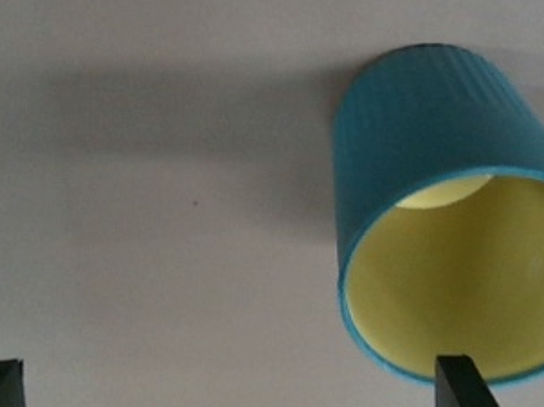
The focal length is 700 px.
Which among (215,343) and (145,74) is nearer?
(145,74)

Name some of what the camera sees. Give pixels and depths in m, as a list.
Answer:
- cup [474, 222]: 0.278 m

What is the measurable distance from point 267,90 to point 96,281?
129 mm

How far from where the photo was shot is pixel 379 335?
0.757 feet

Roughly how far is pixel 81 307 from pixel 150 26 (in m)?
0.150

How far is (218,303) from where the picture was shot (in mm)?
339

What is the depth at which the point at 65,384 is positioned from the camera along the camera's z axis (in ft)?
1.225

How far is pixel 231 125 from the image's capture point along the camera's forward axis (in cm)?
28.4

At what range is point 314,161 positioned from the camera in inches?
11.52

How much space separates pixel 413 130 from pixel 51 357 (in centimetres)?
23.8

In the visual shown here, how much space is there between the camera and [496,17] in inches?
10.01

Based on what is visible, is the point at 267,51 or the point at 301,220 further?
the point at 301,220

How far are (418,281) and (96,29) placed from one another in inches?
6.07

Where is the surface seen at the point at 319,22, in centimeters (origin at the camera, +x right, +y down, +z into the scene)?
(1.8, -6.8, 25.8)

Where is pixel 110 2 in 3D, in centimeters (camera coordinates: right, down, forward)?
(-6.1, -7.5, 25.5)

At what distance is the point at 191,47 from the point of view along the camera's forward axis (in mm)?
265

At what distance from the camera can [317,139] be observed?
287 millimetres

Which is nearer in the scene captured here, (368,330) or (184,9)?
(368,330)
